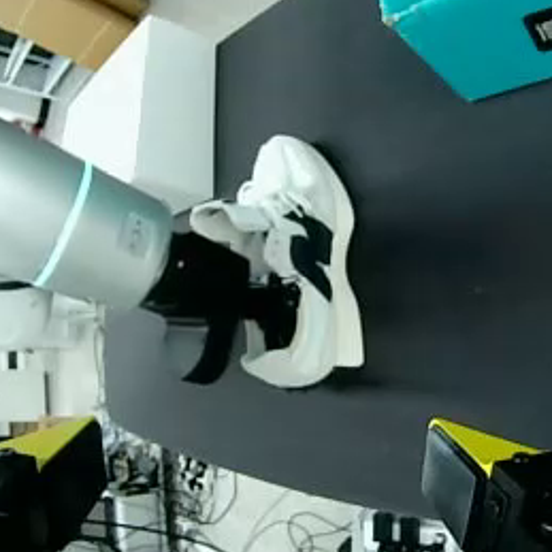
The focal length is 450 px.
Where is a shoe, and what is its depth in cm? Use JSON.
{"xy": [290, 218], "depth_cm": 46.4}
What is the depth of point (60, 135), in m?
4.28
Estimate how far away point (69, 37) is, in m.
3.12
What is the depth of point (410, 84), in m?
0.45
